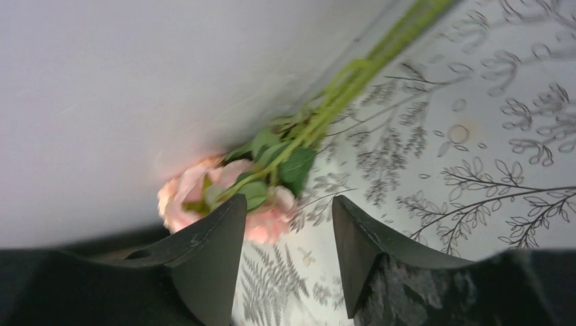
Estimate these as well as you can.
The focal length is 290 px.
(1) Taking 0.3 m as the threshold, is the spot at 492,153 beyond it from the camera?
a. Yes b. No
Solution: b. No
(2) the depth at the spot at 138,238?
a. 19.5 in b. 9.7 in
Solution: a. 19.5 in
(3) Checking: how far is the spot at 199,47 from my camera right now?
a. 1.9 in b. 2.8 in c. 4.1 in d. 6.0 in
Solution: d. 6.0 in
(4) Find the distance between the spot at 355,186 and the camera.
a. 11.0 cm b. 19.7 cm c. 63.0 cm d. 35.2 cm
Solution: b. 19.7 cm
